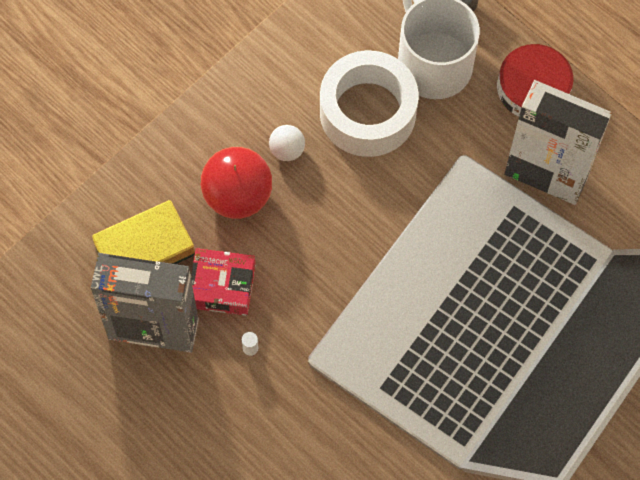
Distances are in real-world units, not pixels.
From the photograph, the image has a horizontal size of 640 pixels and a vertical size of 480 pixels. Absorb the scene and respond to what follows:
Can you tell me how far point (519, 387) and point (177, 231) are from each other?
0.41 meters

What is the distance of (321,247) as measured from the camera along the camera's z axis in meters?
1.98

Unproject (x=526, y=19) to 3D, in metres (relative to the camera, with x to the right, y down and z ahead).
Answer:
(0.334, -0.357, 2.858)

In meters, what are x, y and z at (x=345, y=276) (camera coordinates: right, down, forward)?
(0.028, 0.041, 1.967)

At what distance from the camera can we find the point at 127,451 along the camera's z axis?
189.3cm

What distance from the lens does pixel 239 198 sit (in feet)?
6.34

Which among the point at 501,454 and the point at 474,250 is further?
the point at 474,250

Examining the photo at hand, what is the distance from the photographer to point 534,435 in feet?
5.93

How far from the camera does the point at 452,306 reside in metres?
1.94

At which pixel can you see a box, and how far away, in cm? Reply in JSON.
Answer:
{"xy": [556, 142], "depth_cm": 188.2}

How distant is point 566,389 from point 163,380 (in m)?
0.44

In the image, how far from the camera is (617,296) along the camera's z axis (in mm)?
1884

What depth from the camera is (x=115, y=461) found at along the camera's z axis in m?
1.89

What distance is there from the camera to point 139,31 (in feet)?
9.34

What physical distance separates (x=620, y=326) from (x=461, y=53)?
41.1 centimetres

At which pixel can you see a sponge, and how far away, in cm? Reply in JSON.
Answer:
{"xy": [148, 237], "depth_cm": 195.2}

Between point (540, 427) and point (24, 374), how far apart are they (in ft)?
1.84

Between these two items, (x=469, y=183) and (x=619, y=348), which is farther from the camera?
(x=469, y=183)
